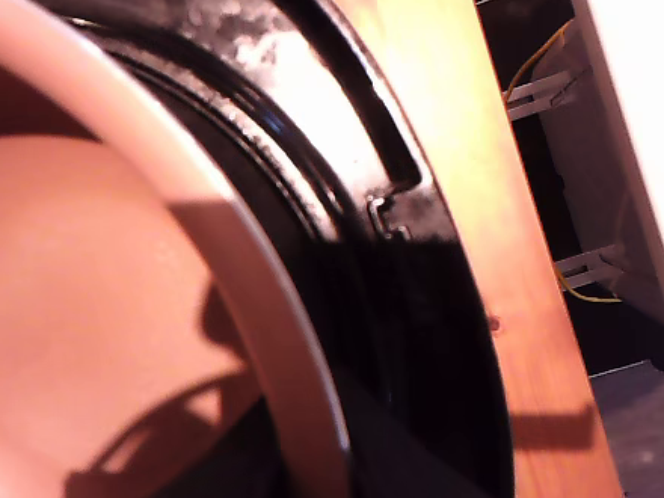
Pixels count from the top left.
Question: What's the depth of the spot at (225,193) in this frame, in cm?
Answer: Maybe 8.6 centimetres.

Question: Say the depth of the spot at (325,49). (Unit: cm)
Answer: It's 14.1 centimetres away.

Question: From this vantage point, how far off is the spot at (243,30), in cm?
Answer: It's about 14.2 centimetres away.

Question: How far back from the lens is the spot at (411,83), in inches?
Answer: Roughly 12.1 inches.

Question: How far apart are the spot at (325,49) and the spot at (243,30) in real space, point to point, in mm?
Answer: Around 18 millimetres, point to point.

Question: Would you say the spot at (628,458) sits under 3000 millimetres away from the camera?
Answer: yes

